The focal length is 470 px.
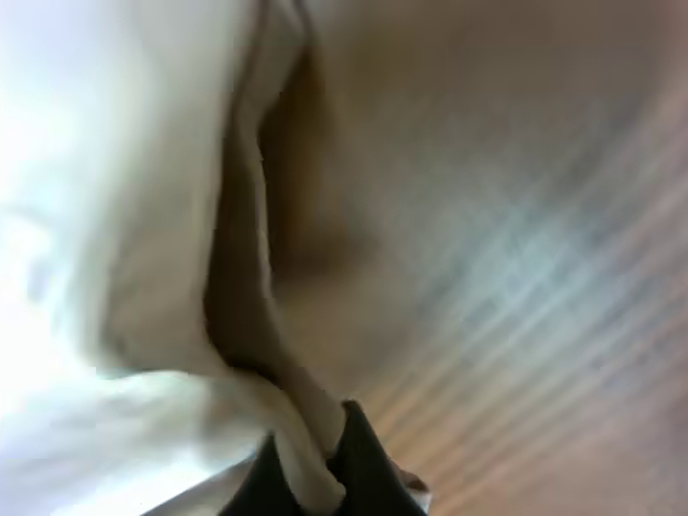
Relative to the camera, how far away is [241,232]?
0.412ft

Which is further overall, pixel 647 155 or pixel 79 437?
pixel 79 437

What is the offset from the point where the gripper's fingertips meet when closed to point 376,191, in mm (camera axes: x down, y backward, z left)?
(-52, -26, -13)

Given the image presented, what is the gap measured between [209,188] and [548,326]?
0.10 metres

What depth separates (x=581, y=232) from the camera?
123mm

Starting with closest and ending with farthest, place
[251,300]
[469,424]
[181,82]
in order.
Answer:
1. [181,82]
2. [251,300]
3. [469,424]

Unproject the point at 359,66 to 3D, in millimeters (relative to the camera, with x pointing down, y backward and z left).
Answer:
(-44, -106, -3)

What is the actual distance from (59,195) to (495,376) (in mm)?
139

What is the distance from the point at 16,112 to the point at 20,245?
1.58 inches

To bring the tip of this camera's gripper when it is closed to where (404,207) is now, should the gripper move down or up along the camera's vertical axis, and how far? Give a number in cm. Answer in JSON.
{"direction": "up", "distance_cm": 4.8}

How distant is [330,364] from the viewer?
150 mm

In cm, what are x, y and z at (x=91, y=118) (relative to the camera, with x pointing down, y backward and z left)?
(-3.6, -11.4, 6.4)

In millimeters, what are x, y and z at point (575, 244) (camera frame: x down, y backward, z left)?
(-4, -124, -60)

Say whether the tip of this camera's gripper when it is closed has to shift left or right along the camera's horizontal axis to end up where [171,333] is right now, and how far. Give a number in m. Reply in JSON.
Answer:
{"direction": "left", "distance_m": 0.048}

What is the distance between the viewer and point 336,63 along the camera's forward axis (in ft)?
0.35

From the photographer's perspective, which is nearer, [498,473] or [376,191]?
[376,191]

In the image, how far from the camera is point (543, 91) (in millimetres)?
107

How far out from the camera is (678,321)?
133 mm

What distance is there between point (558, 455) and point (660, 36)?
13.0cm

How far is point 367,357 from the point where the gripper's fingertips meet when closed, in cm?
5.4

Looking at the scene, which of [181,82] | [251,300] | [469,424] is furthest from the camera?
[469,424]

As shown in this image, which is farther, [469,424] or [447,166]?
[469,424]

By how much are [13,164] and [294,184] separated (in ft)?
0.25

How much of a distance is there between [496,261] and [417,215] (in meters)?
0.03

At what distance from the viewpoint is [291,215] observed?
125mm

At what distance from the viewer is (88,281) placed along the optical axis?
0.447 feet

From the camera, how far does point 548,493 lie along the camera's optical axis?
0.564ft
